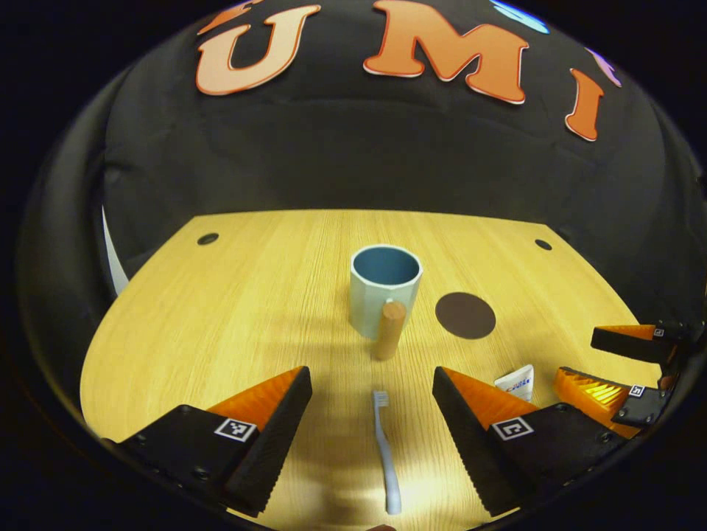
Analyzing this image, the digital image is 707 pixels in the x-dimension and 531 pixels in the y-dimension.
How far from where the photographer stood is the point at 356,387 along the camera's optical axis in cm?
21.7

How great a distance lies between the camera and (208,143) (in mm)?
429

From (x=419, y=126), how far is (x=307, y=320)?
0.490 m

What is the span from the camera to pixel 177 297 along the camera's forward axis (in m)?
0.318

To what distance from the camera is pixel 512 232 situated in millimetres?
519

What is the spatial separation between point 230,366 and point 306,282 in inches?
7.30

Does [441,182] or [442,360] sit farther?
[441,182]

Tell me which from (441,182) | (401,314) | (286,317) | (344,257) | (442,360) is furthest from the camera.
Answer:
(441,182)

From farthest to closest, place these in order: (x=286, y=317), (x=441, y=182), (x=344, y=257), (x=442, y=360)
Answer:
(x=441, y=182) > (x=344, y=257) > (x=286, y=317) > (x=442, y=360)

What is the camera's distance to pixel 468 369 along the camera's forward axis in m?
0.227

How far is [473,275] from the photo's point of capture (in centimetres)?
37.3

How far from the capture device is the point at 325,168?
0.508 metres

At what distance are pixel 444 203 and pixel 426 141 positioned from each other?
19.8 centimetres

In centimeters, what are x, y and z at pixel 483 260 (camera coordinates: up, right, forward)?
(1.2, 25.4, 41.2)

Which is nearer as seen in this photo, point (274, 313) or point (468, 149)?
point (274, 313)

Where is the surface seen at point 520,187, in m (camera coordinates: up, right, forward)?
(0.252, 0.459, 0.502)

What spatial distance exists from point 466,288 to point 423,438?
263mm

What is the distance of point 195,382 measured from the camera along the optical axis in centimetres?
20.1

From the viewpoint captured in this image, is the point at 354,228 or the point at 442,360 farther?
the point at 354,228

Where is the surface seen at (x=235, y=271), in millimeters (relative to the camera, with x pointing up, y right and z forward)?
(-10, -213, 386)

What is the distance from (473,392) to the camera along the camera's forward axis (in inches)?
3.83

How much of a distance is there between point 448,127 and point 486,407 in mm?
566

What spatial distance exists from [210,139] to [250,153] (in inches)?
5.05
